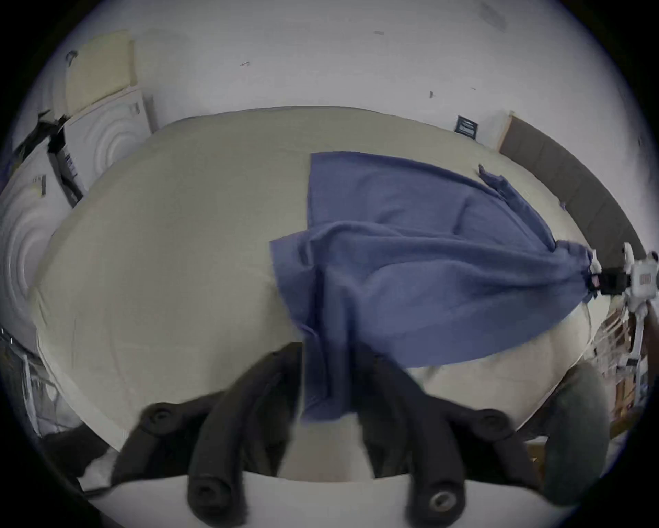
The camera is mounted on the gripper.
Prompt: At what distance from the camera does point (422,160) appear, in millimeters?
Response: It's roughly 349 millimeters from the lens.

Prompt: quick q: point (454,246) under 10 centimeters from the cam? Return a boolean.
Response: False

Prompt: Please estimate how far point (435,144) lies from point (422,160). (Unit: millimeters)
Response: About 237 millimeters, straight-line.

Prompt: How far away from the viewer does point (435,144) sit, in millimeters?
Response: It's 474 millimeters away.

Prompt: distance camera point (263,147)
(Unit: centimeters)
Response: 31.7 centimeters.

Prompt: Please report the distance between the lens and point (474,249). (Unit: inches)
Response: Its depth is about 7.3 inches.

